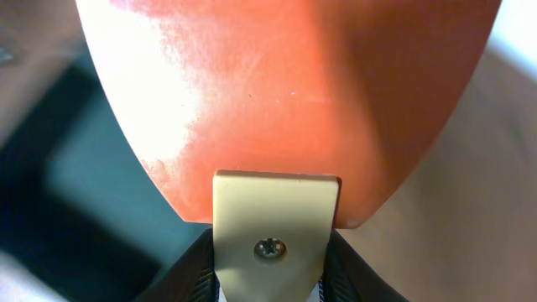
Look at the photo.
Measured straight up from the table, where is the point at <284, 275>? 9.6in
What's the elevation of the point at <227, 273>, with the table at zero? 9.6in
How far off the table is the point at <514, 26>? 1.8in
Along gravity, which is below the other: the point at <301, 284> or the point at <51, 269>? the point at <51, 269>
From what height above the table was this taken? 13.0in
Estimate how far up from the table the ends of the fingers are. 9.1in
